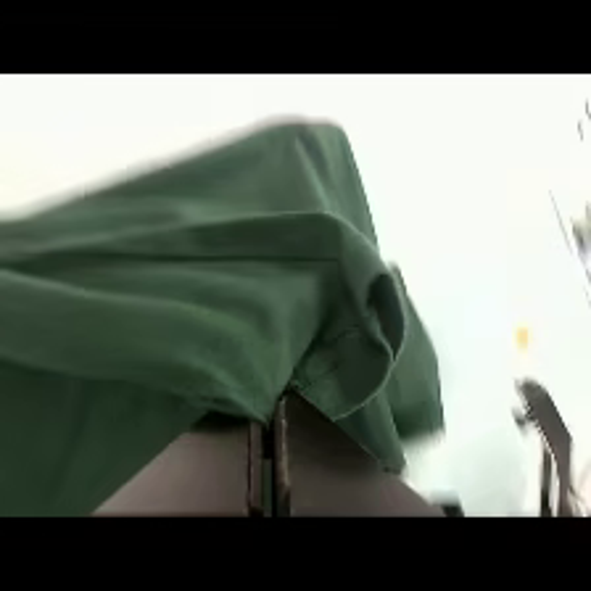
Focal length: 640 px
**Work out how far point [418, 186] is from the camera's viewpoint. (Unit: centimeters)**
61.6 cm

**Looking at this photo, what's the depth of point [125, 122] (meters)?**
0.425 m

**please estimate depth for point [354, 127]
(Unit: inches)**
22.5 in

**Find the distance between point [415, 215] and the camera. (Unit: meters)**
0.605 m

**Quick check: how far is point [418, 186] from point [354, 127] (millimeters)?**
92 mm

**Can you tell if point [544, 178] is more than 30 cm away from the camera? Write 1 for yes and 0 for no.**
1

